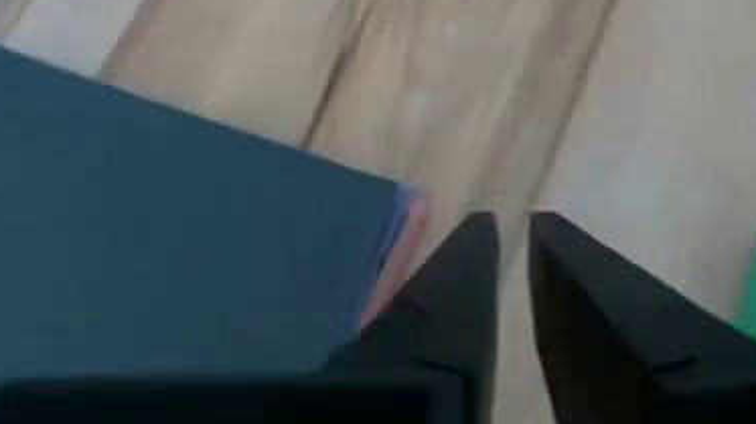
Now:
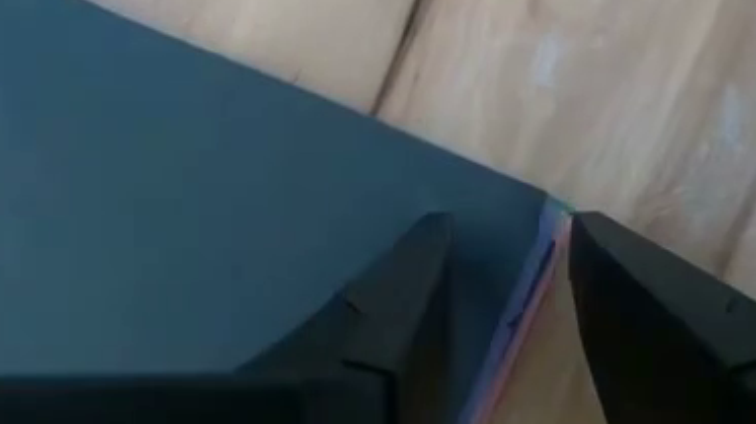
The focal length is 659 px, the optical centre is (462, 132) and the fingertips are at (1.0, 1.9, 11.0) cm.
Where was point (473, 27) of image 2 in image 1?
[369, 89]
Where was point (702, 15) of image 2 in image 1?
[510, 74]
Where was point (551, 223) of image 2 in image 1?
[404, 203]
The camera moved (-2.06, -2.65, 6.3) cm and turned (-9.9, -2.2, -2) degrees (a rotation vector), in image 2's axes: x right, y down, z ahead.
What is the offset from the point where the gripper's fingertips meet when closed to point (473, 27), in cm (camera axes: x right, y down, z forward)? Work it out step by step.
Same point in image 1: (369, 89)
Lens distortion: small
Without the rotation = (369, 89) rotated by (9.9, 2.2, 2) degrees = (396, -30)
Shift in x = 396 − 473 = -77 px
Pixels from centre = 396 − 462 = -66 px
Depth = (focal length × move right − pixels from centre × move ahead) / shift = (659 × (-2.06) − (-66) × 6.3) / (-77) = (-1357.54 − (-415.8)) / (-77) = -941.74 / (-77) = 12.2 cm
Right of the camera = (x − centre x) × depth / focal length = (473 − 462) × 12.2 / 659 = 0.2 cm
Down from the camera = (y − centre y) × depth / focal length = (27 − 132) × 12.2 / 659 = -1.9 cm
Offset = (right, down, depth) − fingertips = (0.2, -1.9, 12.2) − (1.0, 1.9, 11.0) = (-0.8, -3.8, 1.2) cm
If I closed now, would that point be between the fingertips? no
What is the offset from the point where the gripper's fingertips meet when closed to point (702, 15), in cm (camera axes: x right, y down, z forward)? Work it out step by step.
Same point in image 1: (510, 74)
Lens distortion: small
Without the rotation = (510, 74) rotated by (9.9, 2.2, 2) degrees = (542, -42)
Shift in x = 542 − 702 = -160 px
Pixels from centre = 542 − 462 = 80 px
Depth = (focal length × move right − pixels from centre × move ahead) / shift = (659 × (-2.06) − 80 × 6.3) / (-160) = (-1357.54 − 504) / (-160) = -1861.54 / (-160) = 11.6 cm
Right of the camera = (x − centre x) × depth / focal length = (702 − 462) × 11.6 / 659 = 4.2 cm
Down from the camera = (y − centre y) × depth / focal length = (15 − 132) × 11.6 / 659 = -2.1 cm
Offset = (right, down, depth) − fingertips = (4.2, -2.1, 11.6) − (1.0, 1.9, 11.0) = (3.2, -4.0, 0.6) cm
If I closed now, would that point be between the fingertips? no
